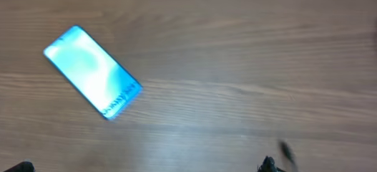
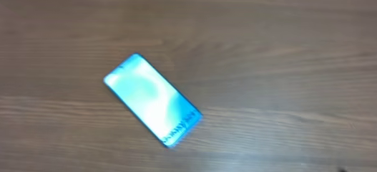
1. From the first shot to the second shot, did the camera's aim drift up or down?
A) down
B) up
B)
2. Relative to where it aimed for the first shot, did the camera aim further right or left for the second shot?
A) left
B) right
A)
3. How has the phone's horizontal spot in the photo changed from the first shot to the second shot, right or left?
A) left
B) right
B)
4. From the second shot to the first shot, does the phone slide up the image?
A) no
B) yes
B)
